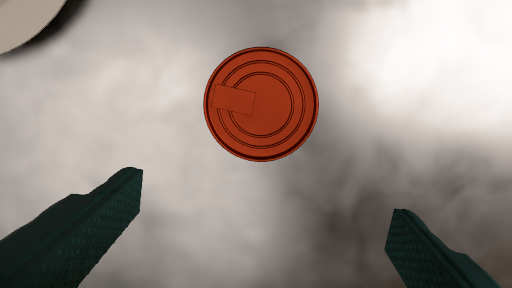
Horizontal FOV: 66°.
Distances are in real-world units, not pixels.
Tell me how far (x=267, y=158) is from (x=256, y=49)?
0.210 ft

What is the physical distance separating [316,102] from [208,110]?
64 millimetres

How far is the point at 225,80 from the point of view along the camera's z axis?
23.2cm

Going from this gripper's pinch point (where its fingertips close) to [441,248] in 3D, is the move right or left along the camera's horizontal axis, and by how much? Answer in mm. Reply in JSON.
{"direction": "right", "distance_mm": 70}

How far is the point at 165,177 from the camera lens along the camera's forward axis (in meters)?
0.368

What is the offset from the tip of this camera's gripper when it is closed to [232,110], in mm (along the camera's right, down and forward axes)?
(-19, -54, 29)

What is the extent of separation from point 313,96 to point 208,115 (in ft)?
0.207

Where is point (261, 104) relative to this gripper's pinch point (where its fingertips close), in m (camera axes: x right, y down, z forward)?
(-0.002, -0.058, 0.030)

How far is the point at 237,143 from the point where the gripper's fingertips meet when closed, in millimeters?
52

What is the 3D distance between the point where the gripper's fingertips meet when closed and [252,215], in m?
0.171

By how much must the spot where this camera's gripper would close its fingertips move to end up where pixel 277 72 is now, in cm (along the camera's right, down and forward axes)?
(0.8, -7.6, 2.5)

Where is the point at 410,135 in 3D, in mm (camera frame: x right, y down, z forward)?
(138, -8, 354)

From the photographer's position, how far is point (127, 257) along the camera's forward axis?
0.386m

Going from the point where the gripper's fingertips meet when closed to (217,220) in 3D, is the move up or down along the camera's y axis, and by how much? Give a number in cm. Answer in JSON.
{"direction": "down", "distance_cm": 3.8}

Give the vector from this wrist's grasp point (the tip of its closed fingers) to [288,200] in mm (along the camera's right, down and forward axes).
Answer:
(25, 18, 164)

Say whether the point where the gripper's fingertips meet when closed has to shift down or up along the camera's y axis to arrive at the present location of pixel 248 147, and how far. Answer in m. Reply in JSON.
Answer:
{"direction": "up", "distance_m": 0.032}

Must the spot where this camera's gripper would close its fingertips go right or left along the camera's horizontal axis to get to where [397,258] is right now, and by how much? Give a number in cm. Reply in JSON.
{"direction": "right", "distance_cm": 6.2}

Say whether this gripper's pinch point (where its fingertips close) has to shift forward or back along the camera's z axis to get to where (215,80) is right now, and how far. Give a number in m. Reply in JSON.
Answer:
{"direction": "forward", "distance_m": 0.027}

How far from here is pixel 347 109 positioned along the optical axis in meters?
0.350

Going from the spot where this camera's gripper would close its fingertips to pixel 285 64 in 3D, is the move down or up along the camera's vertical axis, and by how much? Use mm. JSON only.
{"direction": "up", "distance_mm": 80}
